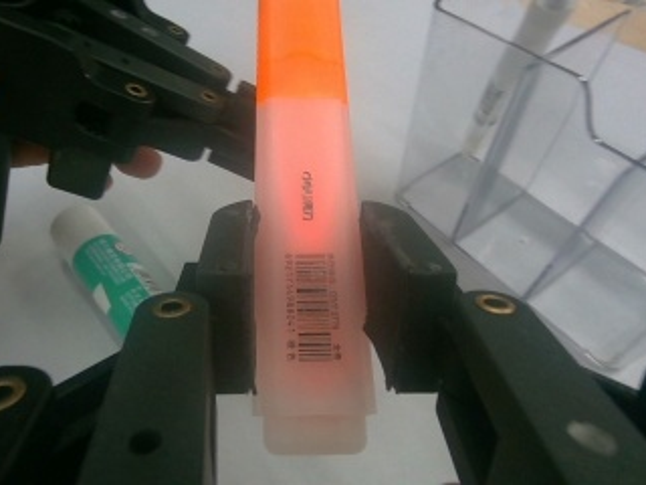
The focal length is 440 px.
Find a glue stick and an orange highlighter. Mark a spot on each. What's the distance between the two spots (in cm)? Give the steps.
Glue stick: pixel (112, 273), depth ≈ 18.5 cm
Orange highlighter: pixel (313, 356), depth ≈ 8.4 cm
Difference across the image ≈ 7.7 cm
Depth difference = 18.5 − 8.4 = 10.1 cm
Total distance = √(difference across the image² + depth difference²) = √(7.7² + 10.1²) = 12.7 cm
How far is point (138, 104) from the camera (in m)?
0.112
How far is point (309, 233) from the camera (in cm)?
9.1
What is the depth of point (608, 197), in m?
0.137
